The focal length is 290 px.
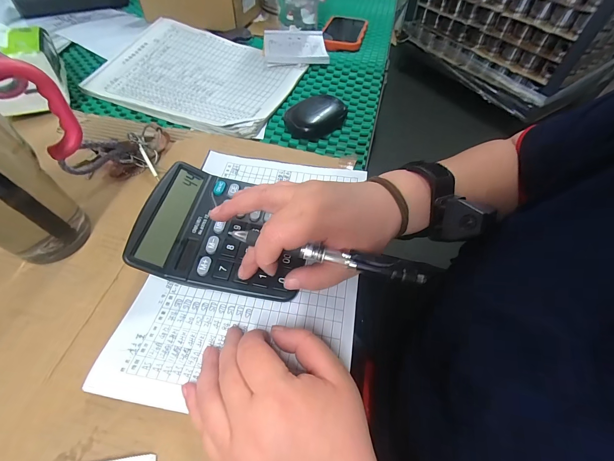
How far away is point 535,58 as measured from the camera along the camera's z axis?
1747mm

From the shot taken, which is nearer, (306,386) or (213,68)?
(306,386)

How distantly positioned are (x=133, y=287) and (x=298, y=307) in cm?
15.1

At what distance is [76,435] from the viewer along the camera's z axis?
20.8cm

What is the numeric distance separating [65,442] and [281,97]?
0.455m

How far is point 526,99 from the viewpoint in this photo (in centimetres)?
179.0

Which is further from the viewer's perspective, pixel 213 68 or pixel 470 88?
pixel 470 88

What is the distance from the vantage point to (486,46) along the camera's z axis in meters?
1.986

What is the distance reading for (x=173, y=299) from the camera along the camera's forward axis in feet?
0.843

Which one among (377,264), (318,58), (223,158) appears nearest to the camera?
(377,264)

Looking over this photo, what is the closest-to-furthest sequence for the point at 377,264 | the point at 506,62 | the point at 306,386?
1. the point at 306,386
2. the point at 377,264
3. the point at 506,62

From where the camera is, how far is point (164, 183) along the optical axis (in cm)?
27.3

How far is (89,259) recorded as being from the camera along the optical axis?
0.289 metres

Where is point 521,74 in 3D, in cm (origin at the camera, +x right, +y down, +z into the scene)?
(132.5, -96.2, 181.1)

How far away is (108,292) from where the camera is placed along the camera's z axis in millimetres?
268

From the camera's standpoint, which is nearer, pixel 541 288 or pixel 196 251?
pixel 541 288

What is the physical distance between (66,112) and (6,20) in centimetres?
63.8

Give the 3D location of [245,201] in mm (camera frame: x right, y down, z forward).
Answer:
(-49, -23, 235)

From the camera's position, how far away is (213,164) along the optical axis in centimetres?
34.9

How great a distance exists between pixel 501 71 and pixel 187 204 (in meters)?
2.360

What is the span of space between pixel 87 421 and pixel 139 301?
0.290 feet

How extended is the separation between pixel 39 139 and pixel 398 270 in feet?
1.397

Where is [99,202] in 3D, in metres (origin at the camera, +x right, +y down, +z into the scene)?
(-0.232, -0.031, 0.329)
